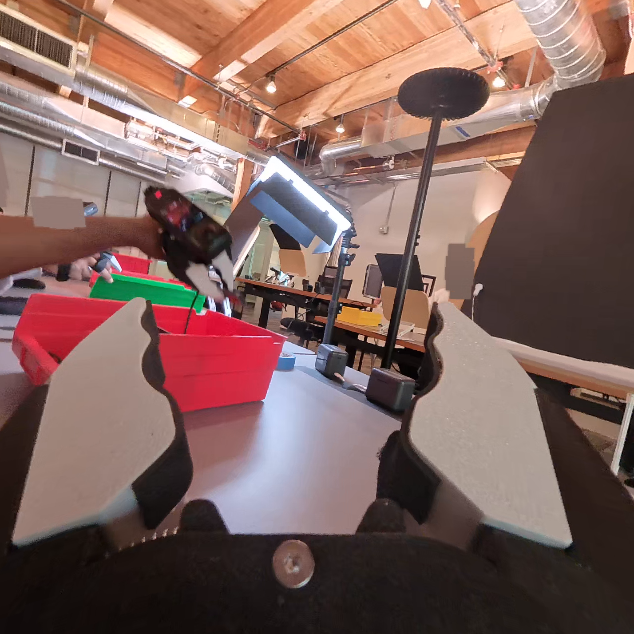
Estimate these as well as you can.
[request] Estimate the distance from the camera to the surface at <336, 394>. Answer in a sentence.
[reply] Along the camera's viewing axis, the surface at <336, 394> is 66.4 cm out.
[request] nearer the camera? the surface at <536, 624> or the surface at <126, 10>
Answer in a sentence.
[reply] Depth-wise, of the surface at <536, 624> and the surface at <126, 10>, the nearer is the surface at <536, 624>.
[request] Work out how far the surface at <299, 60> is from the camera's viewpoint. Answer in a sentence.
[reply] The surface at <299, 60> is at a depth of 409.3 cm.
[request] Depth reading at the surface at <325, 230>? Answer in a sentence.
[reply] The distance between the lens and the surface at <325, 230> is 93.8 cm.
